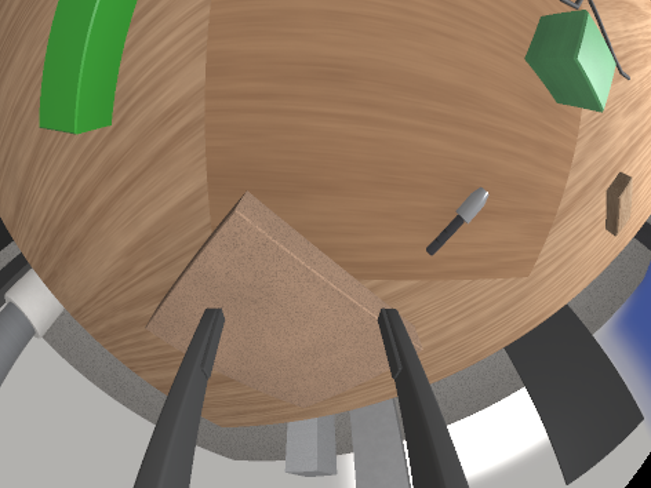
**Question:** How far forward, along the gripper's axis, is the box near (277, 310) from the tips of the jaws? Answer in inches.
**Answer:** 0.7 inches

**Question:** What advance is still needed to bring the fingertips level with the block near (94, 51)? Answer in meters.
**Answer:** 0.030 meters

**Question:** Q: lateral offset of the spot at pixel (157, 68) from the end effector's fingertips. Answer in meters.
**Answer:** Left 0.077 meters

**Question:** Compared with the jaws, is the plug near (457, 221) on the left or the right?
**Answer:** Right

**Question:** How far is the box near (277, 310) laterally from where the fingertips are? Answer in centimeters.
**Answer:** Left 1.3 centimeters

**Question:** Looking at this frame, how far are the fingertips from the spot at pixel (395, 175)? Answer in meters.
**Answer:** 0.086 meters

